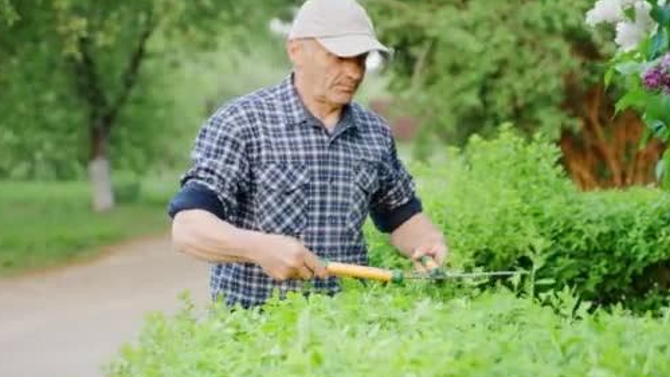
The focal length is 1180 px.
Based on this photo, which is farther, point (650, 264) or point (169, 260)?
point (169, 260)

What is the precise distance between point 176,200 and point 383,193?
0.92 metres

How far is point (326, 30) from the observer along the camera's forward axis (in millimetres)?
4076

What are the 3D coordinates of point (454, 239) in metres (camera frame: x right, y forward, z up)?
(0.58, 5.76, -0.25)

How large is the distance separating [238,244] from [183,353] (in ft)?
2.91

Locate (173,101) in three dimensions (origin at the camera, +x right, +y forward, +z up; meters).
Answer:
(-3.78, 27.75, 2.05)

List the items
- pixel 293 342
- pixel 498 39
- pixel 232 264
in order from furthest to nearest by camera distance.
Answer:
1. pixel 498 39
2. pixel 232 264
3. pixel 293 342

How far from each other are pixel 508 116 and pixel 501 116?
0.24 meters

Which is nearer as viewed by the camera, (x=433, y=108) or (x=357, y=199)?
(x=357, y=199)

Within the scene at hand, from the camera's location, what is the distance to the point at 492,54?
1342cm

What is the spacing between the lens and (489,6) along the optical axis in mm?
13522

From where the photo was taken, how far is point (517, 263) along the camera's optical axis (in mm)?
6020

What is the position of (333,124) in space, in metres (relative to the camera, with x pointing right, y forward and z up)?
(0.00, 4.22, 0.23)

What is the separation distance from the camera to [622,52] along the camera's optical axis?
168 inches

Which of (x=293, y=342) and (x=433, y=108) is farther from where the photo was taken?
(x=433, y=108)

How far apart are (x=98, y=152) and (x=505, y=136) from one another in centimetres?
1694

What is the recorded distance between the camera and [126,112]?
86.4ft

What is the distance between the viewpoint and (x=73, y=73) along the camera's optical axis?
22.8m

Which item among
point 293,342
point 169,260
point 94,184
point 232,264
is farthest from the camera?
point 94,184

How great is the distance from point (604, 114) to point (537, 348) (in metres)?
12.1

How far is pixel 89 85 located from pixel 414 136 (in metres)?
9.80

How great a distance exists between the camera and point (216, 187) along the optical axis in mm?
3912

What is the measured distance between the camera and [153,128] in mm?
27074
